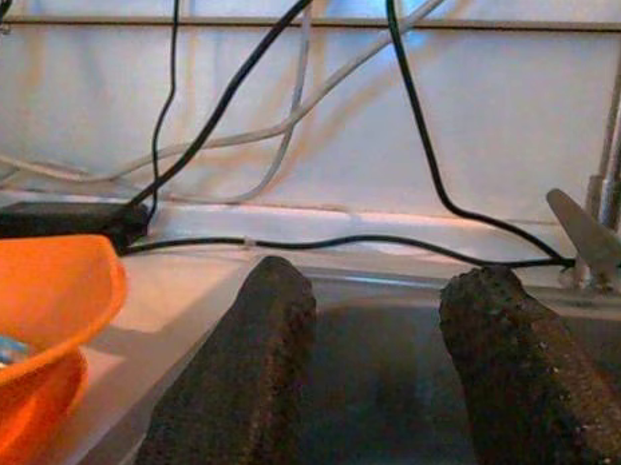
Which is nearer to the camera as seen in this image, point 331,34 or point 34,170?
point 331,34

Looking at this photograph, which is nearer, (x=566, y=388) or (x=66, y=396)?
(x=566, y=388)

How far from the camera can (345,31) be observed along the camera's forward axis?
0.460 metres

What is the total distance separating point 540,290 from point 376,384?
0.148m

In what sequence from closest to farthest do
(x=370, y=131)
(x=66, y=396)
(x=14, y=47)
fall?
1. (x=66, y=396)
2. (x=370, y=131)
3. (x=14, y=47)

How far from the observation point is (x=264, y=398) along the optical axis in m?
0.064

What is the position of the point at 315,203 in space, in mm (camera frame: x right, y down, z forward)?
(5, -28, 513)

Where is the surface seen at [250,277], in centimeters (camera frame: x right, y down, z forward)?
(-1.0, 0.8, 9.4)

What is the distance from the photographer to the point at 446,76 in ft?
1.478

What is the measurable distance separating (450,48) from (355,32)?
0.267 ft

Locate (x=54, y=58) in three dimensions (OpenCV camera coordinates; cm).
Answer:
(-24.8, -16.9, 53.8)

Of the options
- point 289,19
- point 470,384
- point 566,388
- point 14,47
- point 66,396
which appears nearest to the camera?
point 566,388

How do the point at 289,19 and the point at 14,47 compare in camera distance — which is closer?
the point at 289,19

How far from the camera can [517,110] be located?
17.49 inches

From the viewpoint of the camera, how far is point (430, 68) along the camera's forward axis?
1.482 ft

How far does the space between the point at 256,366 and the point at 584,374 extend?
4.1cm

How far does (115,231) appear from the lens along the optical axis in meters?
0.505

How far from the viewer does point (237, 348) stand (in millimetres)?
71

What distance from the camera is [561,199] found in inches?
14.78

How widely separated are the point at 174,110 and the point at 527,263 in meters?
0.354

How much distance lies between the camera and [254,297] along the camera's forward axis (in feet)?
0.274

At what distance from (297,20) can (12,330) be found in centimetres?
32.3

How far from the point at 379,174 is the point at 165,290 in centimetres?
21.3
